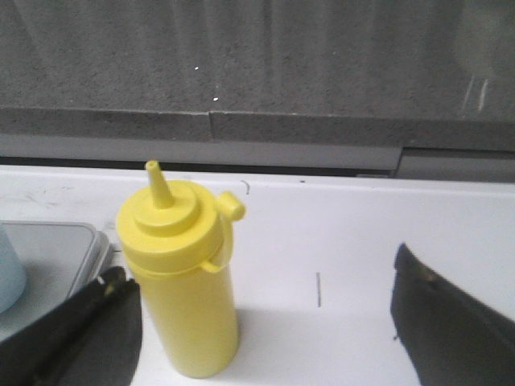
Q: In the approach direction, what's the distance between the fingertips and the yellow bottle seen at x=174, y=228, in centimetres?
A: 9.5 centimetres.
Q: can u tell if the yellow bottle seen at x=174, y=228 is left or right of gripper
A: Left.
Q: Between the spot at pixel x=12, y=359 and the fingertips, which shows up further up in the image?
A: The fingertips.
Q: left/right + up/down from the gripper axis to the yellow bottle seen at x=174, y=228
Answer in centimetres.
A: Left by 4.8 centimetres, then down by 2.8 centimetres.
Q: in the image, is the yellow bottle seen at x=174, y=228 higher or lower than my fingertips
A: Higher.
